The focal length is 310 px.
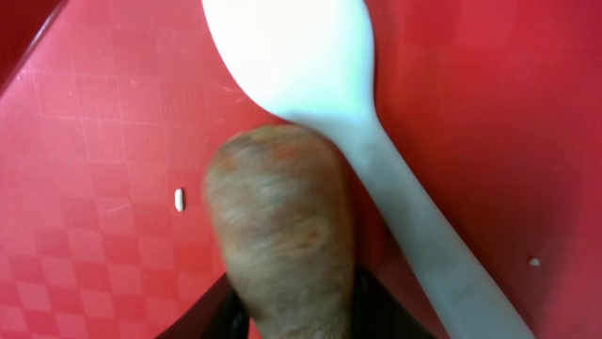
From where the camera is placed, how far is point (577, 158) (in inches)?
3.17

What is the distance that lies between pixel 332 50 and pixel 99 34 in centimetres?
6.4

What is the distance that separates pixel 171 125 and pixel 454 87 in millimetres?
78

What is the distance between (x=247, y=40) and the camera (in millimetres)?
75

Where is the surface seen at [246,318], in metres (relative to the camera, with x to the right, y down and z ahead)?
(-0.015, 0.042, 0.086)

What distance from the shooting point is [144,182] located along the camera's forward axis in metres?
0.095

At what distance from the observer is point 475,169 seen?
8.4 centimetres

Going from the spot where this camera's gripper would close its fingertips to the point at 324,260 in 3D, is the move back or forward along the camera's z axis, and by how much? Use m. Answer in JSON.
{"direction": "back", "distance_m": 0.026}

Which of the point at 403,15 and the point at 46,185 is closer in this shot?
the point at 403,15

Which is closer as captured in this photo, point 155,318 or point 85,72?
point 85,72

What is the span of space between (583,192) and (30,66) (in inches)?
6.29

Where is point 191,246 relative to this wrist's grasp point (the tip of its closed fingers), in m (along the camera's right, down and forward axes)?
(-0.035, -0.009, 0.005)

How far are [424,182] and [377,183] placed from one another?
0.57 inches

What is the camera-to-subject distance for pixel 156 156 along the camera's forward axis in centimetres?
9.2

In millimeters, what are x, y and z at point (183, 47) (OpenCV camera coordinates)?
(-32, -33, 81)

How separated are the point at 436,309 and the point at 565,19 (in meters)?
0.085

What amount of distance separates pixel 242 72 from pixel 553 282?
112 millimetres

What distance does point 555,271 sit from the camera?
0.092 m

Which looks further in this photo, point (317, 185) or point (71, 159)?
point (71, 159)

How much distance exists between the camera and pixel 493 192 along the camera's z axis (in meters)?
0.086

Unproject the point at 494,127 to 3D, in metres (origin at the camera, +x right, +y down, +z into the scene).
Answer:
(0.051, -0.011, 0.080)

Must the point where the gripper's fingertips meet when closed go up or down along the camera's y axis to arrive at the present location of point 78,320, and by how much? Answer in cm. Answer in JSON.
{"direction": "down", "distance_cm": 2.4}

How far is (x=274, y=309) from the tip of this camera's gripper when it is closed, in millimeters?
27

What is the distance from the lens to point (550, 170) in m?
0.082

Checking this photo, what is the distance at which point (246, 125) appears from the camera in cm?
8.6
